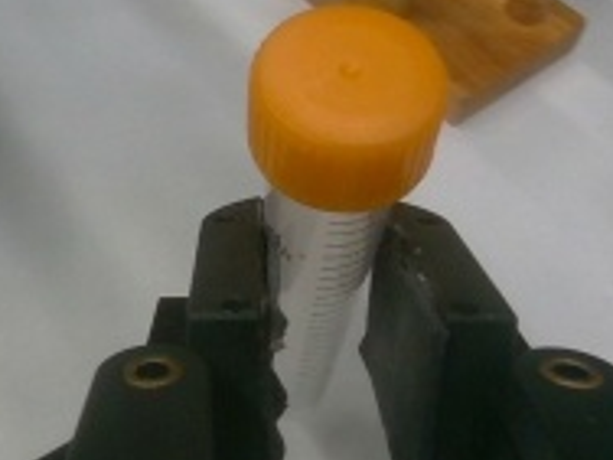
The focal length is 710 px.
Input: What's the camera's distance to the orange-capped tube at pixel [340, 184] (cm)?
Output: ~7.3 cm
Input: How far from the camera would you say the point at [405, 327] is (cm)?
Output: ~8.6 cm
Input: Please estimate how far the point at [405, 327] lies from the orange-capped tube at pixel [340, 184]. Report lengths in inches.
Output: ~0.9 in
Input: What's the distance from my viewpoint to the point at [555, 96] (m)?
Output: ~0.270 m
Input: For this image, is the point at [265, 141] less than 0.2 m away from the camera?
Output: yes
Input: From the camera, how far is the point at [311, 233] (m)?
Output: ~0.084 m
